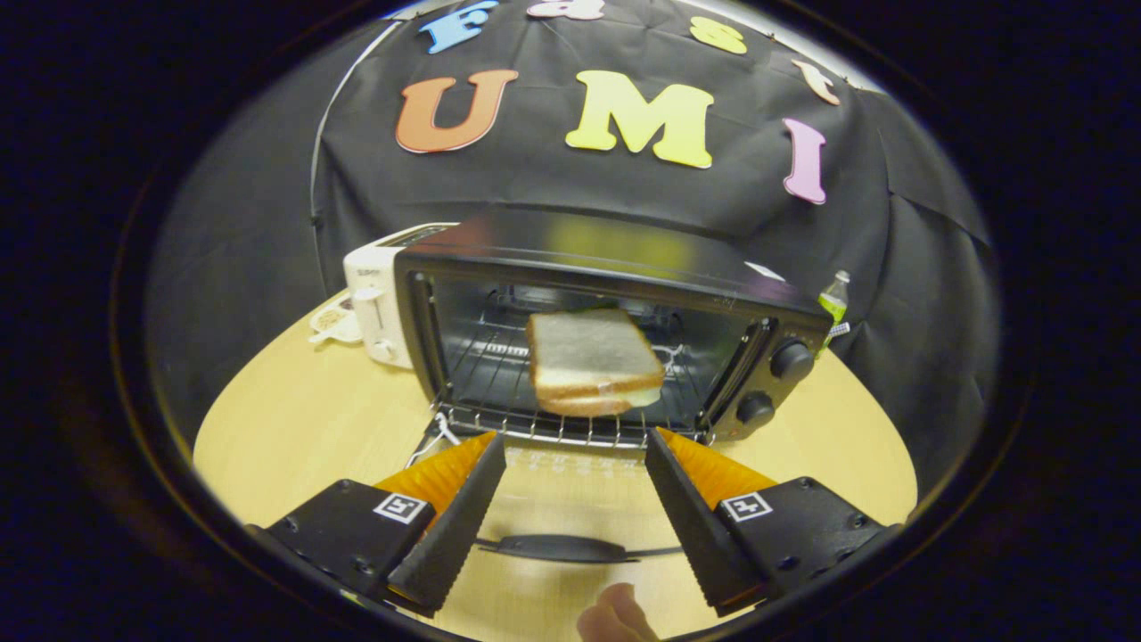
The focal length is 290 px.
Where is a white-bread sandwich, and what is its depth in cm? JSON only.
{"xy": [592, 361], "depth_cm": 21.3}
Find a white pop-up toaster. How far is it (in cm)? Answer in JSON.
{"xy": [379, 308], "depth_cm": 25.2}
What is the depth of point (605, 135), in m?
0.49
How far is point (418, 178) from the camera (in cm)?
50.9
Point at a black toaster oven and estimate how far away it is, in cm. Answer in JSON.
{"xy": [616, 294], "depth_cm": 16.1}
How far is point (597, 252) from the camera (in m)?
0.19
